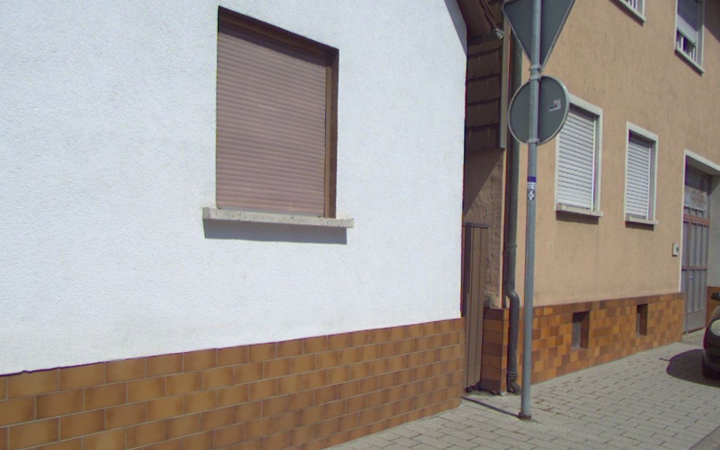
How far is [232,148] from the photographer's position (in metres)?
3.77

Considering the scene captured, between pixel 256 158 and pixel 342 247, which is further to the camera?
pixel 342 247

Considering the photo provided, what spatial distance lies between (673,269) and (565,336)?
4.63 meters

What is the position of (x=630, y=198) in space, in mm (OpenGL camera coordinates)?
(4075, 374, -9583)

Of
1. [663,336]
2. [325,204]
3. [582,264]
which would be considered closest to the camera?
[325,204]

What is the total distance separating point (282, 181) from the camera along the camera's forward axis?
4.08 meters

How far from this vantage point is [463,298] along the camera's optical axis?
605 centimetres

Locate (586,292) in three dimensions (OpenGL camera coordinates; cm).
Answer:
(292, -86, -808)

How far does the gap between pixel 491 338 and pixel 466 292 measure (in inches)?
26.0

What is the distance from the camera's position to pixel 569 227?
7663 millimetres

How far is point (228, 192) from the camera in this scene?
3737mm

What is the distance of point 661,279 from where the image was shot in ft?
34.5

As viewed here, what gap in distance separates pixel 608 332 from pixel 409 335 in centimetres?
457

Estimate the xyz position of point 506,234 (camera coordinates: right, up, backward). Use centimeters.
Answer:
(152, -11, -646)

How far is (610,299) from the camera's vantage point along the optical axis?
8.51 m

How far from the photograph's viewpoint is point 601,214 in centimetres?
842

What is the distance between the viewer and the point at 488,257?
6450mm

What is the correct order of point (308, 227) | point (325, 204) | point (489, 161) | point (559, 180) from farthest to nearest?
point (559, 180) > point (489, 161) > point (325, 204) > point (308, 227)

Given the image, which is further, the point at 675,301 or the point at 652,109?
the point at 675,301

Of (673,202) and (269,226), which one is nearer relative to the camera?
(269,226)

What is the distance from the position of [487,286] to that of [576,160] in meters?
2.50

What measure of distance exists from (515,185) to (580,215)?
1928mm

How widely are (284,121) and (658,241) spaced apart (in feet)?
27.1
